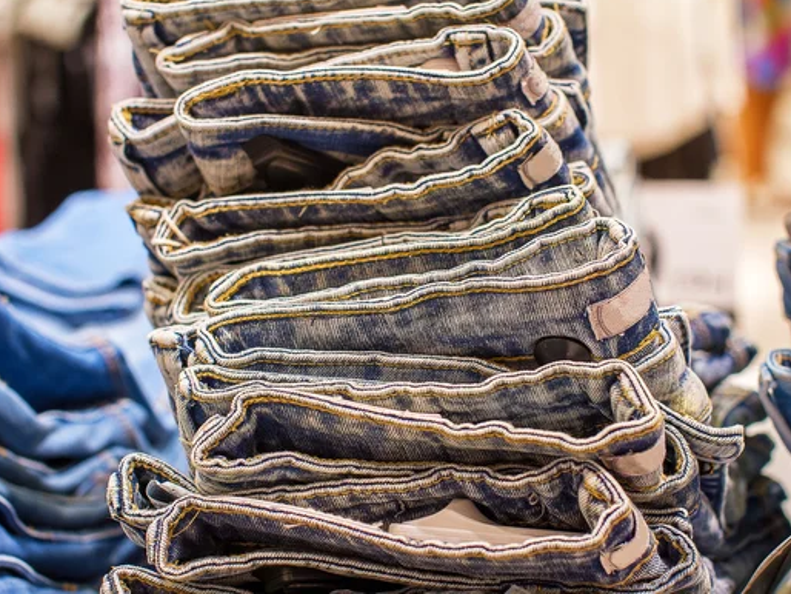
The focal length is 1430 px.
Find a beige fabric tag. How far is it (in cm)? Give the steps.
Position in the image: (622, 308)
Edges: (594, 331), (650, 285)
Size in pixels = √((650 − 594)² + (331 − 285)²) = 72 px
True size ≈ 5.0 cm
Depth = focal length × true size ÷ size in pixels = 1430 × 5.0 ÷ 72 = 99.3 cm
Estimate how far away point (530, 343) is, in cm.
101.6
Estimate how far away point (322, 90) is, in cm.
110.1
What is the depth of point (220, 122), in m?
1.095
